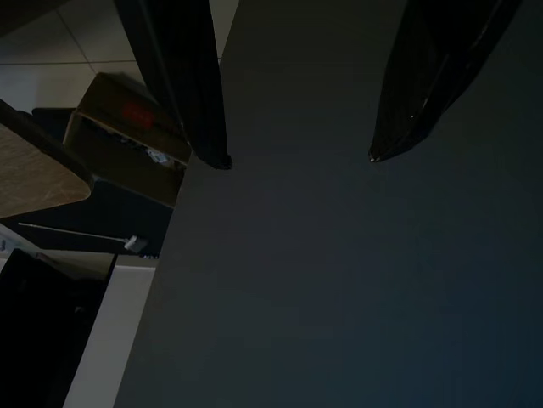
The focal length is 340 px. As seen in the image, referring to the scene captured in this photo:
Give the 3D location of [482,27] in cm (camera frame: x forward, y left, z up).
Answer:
(6.4, -3.9, 3.2)

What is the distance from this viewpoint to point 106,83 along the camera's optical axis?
0.96 metres

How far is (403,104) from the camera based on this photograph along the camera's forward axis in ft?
0.29

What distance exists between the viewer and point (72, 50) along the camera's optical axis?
0.88m

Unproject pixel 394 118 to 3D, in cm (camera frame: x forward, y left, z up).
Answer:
(9.3, -3.3, 2.2)

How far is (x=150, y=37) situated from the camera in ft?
0.21

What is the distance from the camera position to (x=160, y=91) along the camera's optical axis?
77 mm

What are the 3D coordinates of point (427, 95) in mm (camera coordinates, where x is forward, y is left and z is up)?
(76, -35, 23)

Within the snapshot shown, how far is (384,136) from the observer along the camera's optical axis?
101 mm

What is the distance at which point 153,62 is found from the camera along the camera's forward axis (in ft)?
0.23

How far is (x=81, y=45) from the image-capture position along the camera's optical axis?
2.854 feet

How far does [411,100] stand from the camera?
8.3cm
